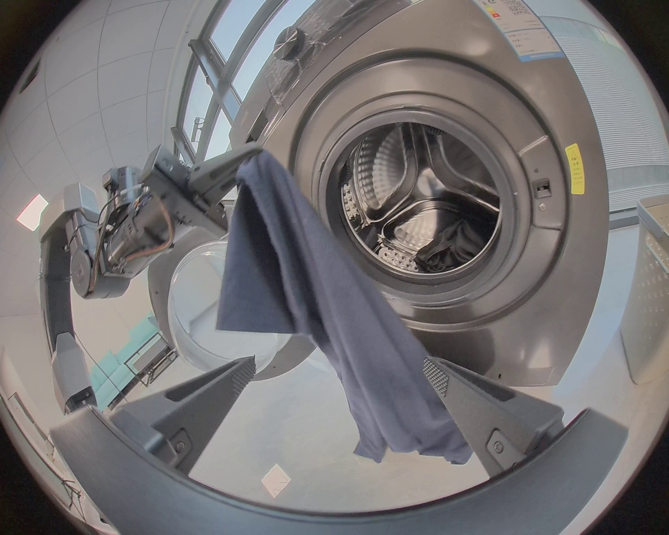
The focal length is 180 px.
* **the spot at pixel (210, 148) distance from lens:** 167.6 cm
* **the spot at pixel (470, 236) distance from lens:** 30.4 cm
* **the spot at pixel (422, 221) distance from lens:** 51.7 cm
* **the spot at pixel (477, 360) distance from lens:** 30.0 cm
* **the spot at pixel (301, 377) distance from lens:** 69.5 cm
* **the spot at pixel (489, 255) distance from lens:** 22.8 cm
